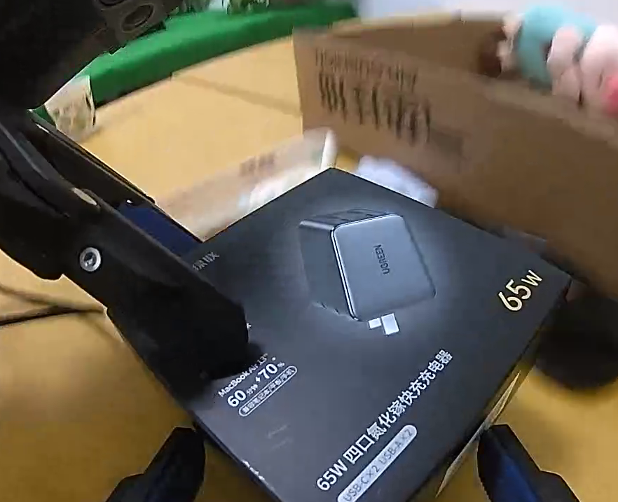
If I'm looking through this camera, how far away is the point at (527, 144)? Say it as you would aloud.
two hundred nine millimetres
What depth would a depth sensor at the camera report for the point at (476, 102)? Say it as you would aloud.
two hundred twenty-five millimetres
I'm wondering how far the point at (221, 89) is from the point at (527, 144). Say it as you would aloud.
four hundred forty-three millimetres
What's the as-the-crow-flies distance from the point at (594, 96) to the point at (473, 357)? Say it as you would aloud.
four hundred eight millimetres
In this picture, how far from the camera is the point at (594, 96)? Say it as you would aloud.
three hundred fifty-seven millimetres
I need to know which is nearer the camera, the point at (527, 280) or the point at (22, 419).
the point at (527, 280)
